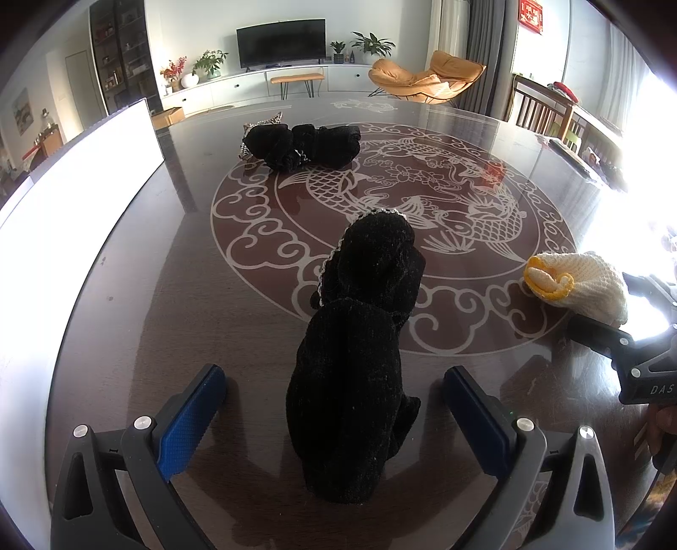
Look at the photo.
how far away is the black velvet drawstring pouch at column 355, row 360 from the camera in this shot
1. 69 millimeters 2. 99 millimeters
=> 1
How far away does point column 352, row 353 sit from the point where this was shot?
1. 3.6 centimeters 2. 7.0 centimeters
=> 2
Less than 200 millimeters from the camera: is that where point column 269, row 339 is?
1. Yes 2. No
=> 1
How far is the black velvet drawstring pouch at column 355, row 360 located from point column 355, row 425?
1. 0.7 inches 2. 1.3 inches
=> 1
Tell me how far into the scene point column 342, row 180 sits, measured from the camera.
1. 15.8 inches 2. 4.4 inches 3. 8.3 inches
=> 3
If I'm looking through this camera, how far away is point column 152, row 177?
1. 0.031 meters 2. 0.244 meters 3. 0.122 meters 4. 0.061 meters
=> 2
